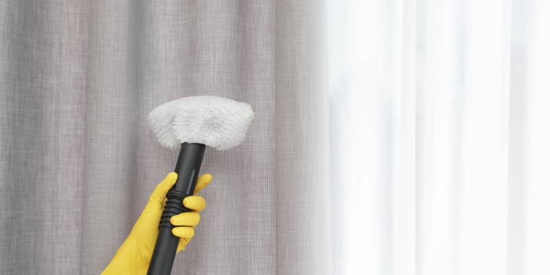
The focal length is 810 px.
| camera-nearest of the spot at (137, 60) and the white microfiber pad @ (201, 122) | white microfiber pad @ (201, 122) |
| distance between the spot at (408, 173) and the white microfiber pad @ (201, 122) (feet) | 1.3 |
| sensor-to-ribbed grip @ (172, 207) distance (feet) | 3.9 |
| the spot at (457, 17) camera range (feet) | 4.4 |
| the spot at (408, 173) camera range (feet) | 4.4 |
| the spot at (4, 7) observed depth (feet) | 4.2 |
